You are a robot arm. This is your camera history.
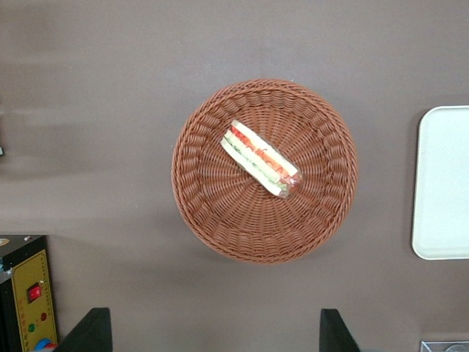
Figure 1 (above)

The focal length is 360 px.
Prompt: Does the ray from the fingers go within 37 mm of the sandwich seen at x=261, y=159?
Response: nope

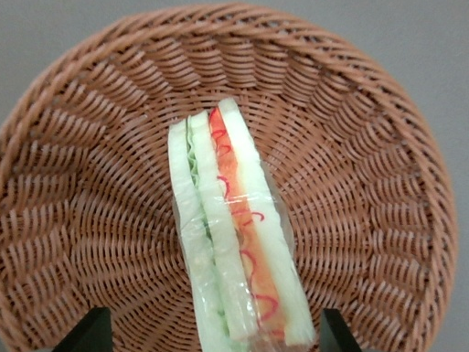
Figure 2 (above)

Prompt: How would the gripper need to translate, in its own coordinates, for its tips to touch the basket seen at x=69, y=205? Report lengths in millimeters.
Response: left: 113 mm, then up: 34 mm, then forward: 96 mm

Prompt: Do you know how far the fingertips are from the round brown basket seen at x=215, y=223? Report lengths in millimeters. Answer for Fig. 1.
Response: 450 mm

